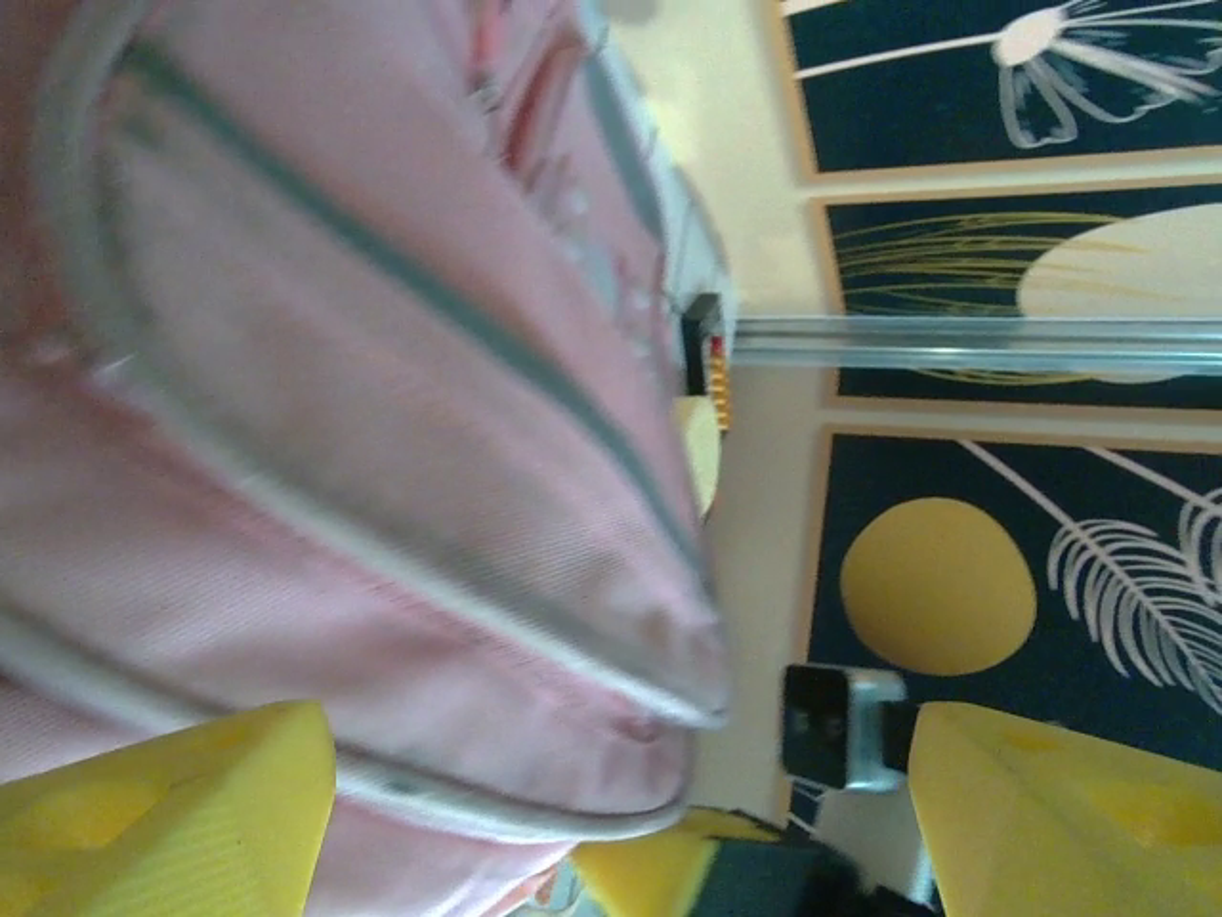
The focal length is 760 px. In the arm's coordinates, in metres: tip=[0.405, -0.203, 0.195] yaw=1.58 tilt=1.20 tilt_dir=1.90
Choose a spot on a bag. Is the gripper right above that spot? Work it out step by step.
Bag: pixel (382, 497)
Spot straight below the gripper: (225, 653)
Error right in the picture ≈ 0.023 m
Error up in the picture ≈ 0.022 m
Picture right, in the arm's axes = (cos(yaw), sin(yaw)) = (cos(1.58), sin(1.58)) = (-0.009, 1.000)
Picture up, in the arm's axes = (-sin(yaw), cos(yaw)) = (-1.000, -0.009)
Move = error right * picture right + error up * picture up = 0.023 * (-0.009, 1.000) + 0.022 * (-1.000, -0.009) = (-0.022, 0.023) m
New position = tip + move = (0.405, -0.203) + (-0.022, 0.023) = (0.383, -0.180) m
Length of the move = sqrt((-0.022)^2 + 0.023^2) = 0.032 m
Lined up (within 0.02 m)? 0.032 >= 0.02, so no
